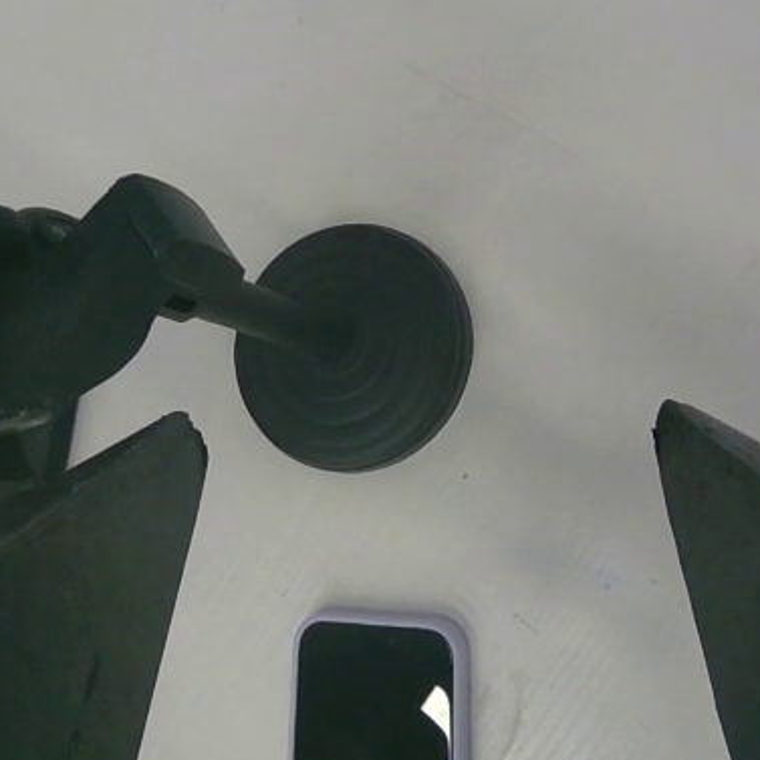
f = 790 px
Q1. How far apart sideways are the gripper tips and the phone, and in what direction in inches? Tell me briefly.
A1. Should be 0.8in to the left.

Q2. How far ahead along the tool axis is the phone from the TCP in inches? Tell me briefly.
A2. Still 0.5in.

